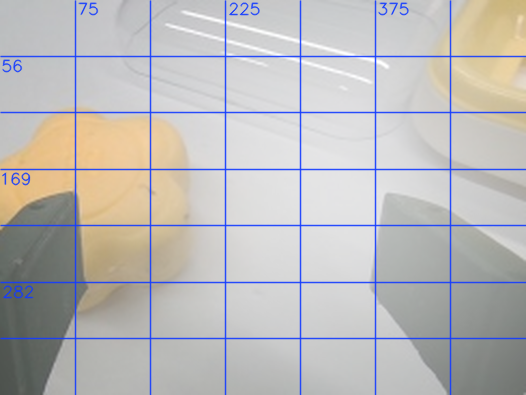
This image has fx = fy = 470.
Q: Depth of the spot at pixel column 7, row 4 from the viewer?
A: approx. 24.0 centimetres
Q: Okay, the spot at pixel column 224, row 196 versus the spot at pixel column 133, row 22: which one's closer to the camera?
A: the spot at pixel column 224, row 196
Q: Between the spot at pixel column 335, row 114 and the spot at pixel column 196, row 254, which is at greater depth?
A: the spot at pixel column 335, row 114
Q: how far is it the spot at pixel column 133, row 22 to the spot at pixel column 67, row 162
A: approx. 13.0 centimetres
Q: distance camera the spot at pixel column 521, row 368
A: approx. 7.5 centimetres
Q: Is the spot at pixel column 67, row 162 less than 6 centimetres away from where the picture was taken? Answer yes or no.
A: no
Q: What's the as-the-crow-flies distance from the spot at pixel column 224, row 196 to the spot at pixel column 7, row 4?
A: approx. 18.3 centimetres
